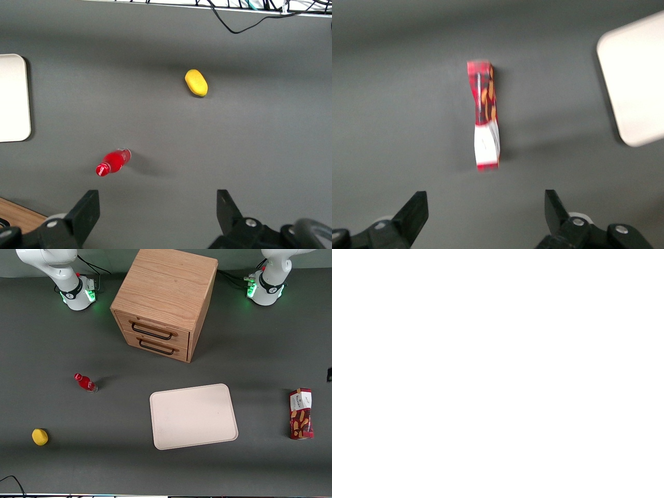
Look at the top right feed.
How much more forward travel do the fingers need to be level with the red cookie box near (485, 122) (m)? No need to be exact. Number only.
0.22
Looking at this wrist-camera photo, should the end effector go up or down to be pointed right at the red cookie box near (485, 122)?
up
